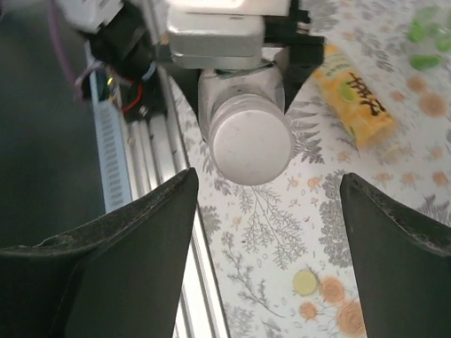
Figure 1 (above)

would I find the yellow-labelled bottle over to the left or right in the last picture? Right
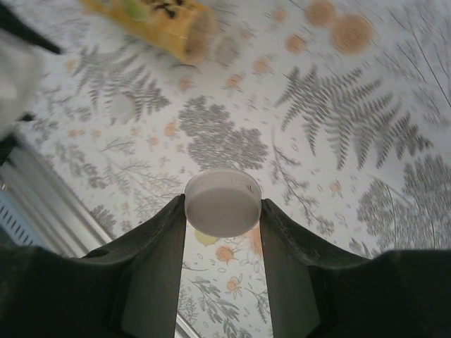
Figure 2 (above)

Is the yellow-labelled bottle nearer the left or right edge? Left
